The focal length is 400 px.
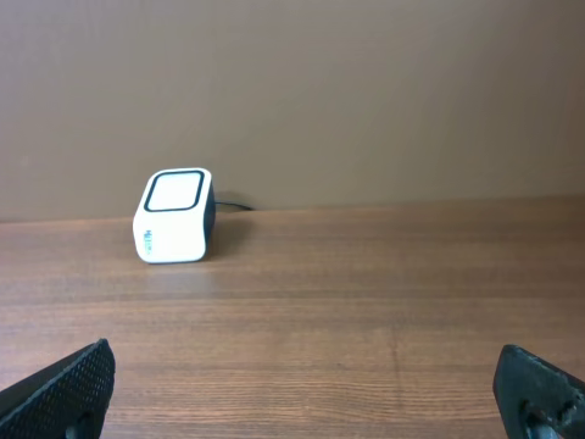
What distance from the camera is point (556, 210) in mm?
575

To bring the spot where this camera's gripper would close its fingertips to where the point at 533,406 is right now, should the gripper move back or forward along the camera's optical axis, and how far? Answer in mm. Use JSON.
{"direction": "back", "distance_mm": 17}

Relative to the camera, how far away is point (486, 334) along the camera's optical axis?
35.7 cm

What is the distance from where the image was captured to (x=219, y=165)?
0.624 m

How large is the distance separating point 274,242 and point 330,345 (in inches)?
8.50

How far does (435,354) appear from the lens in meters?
0.340

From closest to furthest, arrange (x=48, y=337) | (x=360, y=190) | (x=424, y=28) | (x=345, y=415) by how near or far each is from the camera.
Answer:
(x=345, y=415), (x=48, y=337), (x=424, y=28), (x=360, y=190)

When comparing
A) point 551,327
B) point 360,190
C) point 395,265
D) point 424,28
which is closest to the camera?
point 551,327

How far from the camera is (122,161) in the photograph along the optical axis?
2.061 feet

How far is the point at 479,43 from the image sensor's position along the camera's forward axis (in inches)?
20.88

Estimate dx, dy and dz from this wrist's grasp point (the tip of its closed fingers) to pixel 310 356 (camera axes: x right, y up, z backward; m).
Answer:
(0.013, -0.087, -0.256)

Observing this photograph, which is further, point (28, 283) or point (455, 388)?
point (28, 283)

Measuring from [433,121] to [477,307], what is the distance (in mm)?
302

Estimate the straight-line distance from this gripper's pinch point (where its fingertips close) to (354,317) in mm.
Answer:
310

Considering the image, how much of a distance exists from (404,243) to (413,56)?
0.259 meters

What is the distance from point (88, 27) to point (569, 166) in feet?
2.422

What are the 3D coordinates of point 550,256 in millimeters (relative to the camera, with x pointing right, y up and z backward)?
(312, -45, -466)

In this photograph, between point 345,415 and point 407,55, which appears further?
point 407,55

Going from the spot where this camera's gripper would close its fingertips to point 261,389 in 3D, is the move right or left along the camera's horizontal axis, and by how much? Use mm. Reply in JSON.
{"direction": "left", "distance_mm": 28}

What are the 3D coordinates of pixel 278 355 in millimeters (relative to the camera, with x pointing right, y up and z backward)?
(-12, -121, -354)

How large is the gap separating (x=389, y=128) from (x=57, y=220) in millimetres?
562

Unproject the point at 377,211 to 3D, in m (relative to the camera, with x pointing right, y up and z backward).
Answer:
(0.132, 0.012, -0.612)

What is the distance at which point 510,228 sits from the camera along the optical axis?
534mm

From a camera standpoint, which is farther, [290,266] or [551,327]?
[290,266]

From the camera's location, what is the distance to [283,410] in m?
0.302

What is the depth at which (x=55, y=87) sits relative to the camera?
582mm

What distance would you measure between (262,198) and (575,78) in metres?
0.492
